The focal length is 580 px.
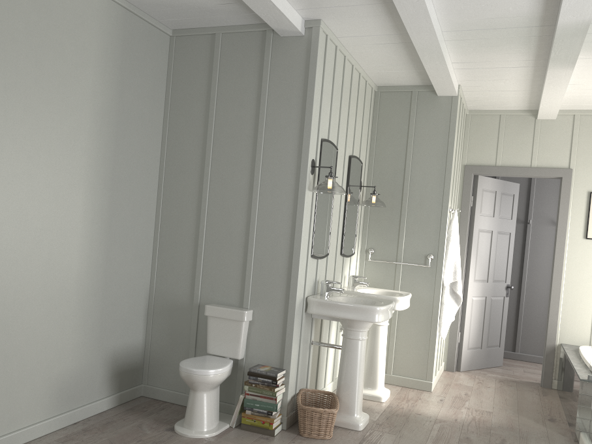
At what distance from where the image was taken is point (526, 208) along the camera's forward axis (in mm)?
7285

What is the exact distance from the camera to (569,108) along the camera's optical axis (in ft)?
19.4

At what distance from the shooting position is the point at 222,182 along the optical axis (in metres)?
4.13

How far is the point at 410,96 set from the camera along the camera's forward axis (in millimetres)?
5478

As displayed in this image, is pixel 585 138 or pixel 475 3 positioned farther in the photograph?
pixel 585 138

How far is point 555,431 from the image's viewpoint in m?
4.50

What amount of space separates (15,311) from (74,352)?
59 centimetres

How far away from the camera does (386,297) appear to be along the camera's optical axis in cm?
467

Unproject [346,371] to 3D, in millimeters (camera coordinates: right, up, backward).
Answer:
(355, -1066, -4120)

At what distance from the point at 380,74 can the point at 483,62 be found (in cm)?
88

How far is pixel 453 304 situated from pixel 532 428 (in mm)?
1301

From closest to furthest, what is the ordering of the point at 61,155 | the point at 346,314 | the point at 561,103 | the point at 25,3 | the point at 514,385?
1. the point at 25,3
2. the point at 61,155
3. the point at 346,314
4. the point at 561,103
5. the point at 514,385

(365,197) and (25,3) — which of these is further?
(365,197)

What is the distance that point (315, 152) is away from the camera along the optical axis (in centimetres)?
406

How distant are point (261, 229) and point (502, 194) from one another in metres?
3.62

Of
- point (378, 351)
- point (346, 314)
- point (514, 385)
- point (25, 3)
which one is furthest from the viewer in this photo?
point (514, 385)

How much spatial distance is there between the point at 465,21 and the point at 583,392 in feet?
9.03

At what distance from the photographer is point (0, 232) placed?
2.95 metres

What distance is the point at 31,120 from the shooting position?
3.10 metres

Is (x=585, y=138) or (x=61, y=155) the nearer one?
(x=61, y=155)

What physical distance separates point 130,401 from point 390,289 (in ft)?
8.46

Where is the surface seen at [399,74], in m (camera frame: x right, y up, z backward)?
(0.89, 1.28, -5.11)

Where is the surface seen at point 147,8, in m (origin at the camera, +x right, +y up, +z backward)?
(-1.01, 1.45, -3.90)
